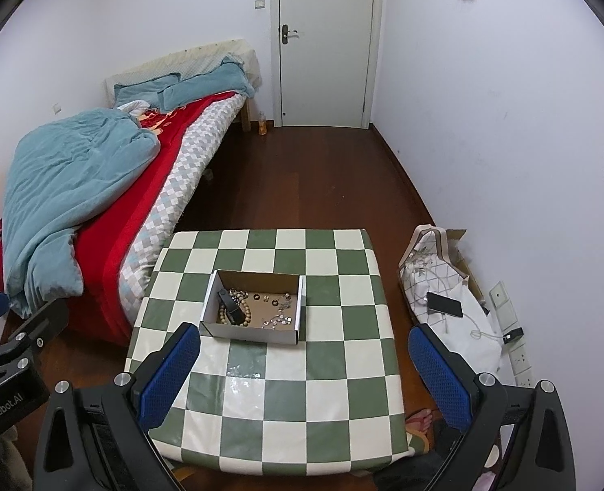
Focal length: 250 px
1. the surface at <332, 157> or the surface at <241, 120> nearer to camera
the surface at <332, 157>
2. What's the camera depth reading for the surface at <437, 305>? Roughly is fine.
0.8 m
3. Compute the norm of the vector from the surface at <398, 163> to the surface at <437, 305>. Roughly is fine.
1.2 m
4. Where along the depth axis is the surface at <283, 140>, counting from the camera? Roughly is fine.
2.0 m
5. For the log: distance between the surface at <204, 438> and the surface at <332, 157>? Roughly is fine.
1.8 m
